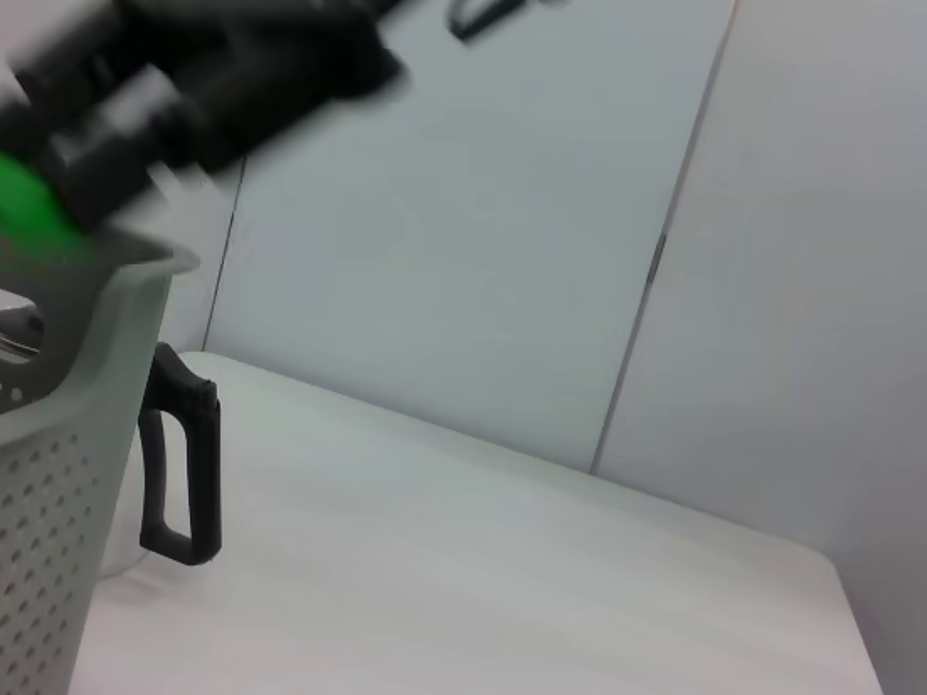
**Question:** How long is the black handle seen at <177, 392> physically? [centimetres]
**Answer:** 10.3 cm.

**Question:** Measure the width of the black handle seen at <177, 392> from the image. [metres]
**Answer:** 0.040 m.

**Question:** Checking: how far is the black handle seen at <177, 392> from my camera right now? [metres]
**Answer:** 0.496 m.

